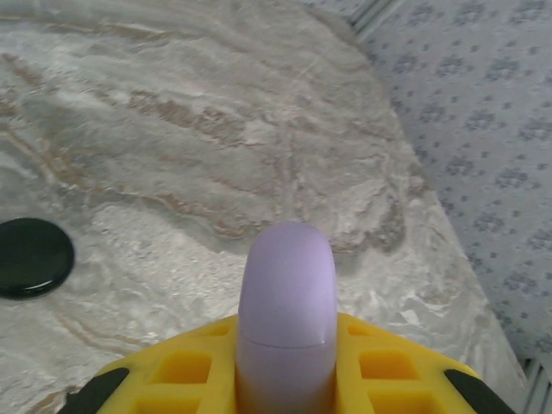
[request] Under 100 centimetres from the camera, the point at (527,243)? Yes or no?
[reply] yes
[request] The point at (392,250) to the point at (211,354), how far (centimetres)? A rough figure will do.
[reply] 42 centimetres
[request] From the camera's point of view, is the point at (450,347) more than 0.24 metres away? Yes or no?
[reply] yes
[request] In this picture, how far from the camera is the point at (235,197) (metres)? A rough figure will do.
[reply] 0.33 metres
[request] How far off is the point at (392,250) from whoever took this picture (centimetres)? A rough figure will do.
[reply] 45 centimetres
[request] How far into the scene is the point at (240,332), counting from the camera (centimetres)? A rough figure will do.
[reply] 6 centimetres
